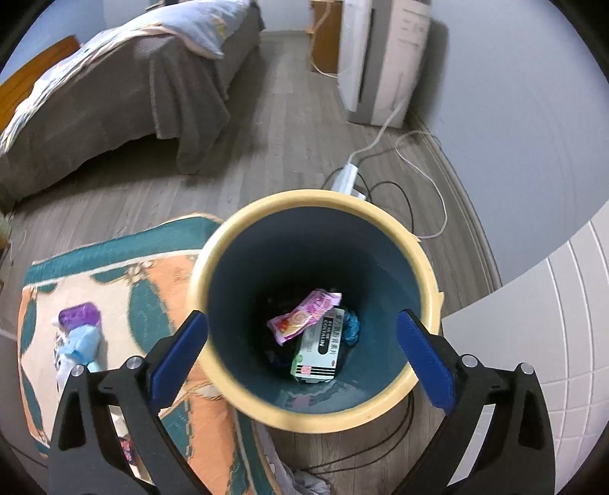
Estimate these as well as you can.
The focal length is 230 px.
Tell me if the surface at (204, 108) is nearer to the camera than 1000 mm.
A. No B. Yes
B
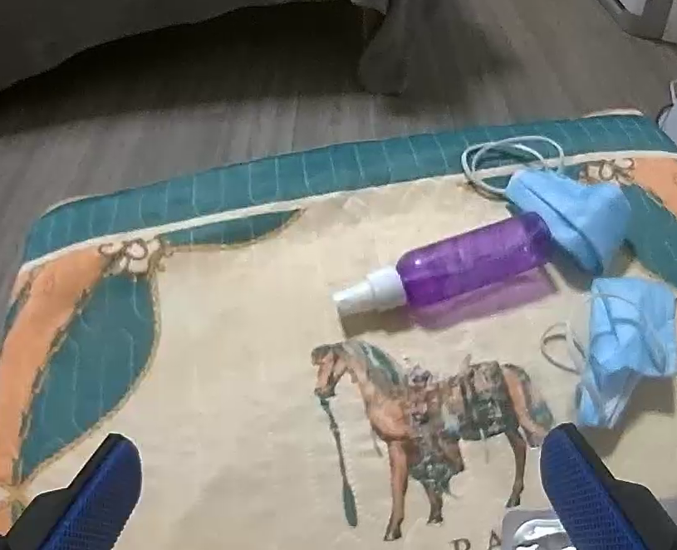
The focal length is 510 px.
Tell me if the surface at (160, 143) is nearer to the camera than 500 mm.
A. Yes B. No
B
